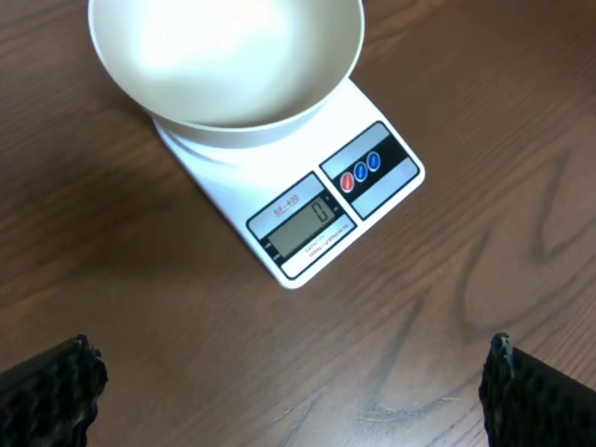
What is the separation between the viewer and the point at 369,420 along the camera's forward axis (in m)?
0.288

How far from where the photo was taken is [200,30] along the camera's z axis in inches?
12.21

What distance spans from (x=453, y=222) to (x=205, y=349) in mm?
221

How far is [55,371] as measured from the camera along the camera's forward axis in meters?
0.079

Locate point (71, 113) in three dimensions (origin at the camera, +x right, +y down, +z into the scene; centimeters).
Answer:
(-18.4, -8.9, 32.4)

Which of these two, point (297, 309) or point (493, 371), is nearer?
point (493, 371)

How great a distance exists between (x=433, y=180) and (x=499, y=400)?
0.274 meters

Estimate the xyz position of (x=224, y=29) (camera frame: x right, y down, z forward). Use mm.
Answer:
(-58, -152, 313)

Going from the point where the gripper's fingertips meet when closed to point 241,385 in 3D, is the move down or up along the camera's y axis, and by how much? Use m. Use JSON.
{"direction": "down", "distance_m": 0.081}

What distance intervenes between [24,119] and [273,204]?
0.213m

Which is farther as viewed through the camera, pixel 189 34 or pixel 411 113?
pixel 411 113

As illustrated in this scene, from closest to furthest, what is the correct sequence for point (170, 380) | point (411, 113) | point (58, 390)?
point (58, 390)
point (170, 380)
point (411, 113)

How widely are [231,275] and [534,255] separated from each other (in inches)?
9.88

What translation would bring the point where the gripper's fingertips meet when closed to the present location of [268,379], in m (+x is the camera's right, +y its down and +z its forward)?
(-0.019, 0.077, 0.192)

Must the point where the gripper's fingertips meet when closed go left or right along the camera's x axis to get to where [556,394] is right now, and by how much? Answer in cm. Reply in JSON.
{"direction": "right", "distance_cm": 4.9}

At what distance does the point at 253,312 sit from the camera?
299 millimetres

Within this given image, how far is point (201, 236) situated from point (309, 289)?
9.2 cm

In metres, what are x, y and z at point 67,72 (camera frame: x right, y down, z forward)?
(-0.193, -0.126, 0.334)

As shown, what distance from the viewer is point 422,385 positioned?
0.299 meters

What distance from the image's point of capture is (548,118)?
0.375 meters

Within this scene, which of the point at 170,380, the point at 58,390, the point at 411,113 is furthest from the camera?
the point at 411,113

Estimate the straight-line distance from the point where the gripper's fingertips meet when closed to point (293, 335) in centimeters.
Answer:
20.8

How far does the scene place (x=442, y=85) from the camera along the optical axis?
37.2 centimetres

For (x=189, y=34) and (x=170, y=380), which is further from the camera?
(x=189, y=34)

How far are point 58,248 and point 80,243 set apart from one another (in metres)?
0.015

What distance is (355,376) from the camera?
29.5 centimetres

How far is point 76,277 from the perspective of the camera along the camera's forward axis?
0.955 feet
